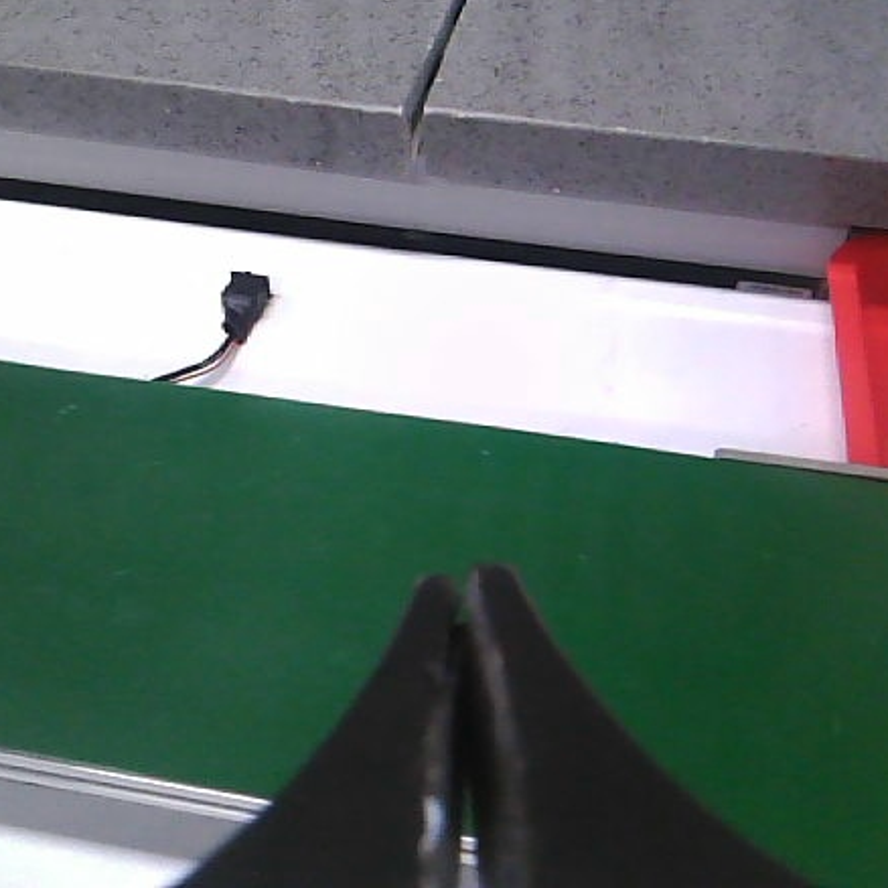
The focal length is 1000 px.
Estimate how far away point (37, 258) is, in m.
0.554
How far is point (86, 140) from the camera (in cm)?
54.6
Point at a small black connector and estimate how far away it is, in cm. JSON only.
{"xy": [248, 294], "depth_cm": 51.6}
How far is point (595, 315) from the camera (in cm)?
52.3
